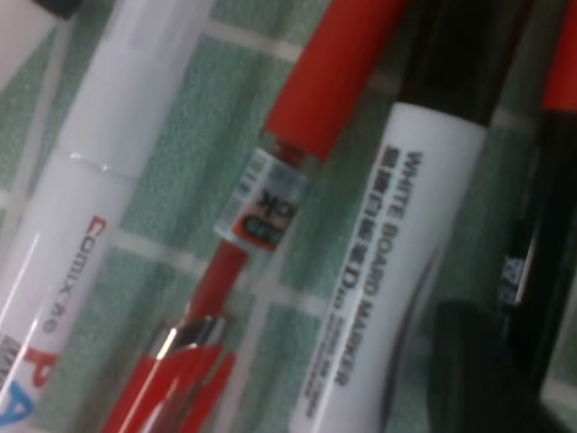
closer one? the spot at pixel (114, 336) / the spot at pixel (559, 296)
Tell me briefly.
It's the spot at pixel (559, 296).
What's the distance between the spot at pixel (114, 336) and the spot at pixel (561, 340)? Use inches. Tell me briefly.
My estimate is 3.2 in.
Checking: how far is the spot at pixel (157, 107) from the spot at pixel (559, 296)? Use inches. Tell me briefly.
My estimate is 2.9 in.
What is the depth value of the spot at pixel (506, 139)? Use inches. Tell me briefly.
The depth is 5.1 in.
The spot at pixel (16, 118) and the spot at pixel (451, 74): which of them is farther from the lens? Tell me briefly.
I'd go with the spot at pixel (16, 118).
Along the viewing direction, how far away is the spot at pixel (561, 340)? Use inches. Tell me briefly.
Its depth is about 5.3 in.
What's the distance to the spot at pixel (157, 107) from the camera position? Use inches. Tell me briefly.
I'd say 5.0 in.
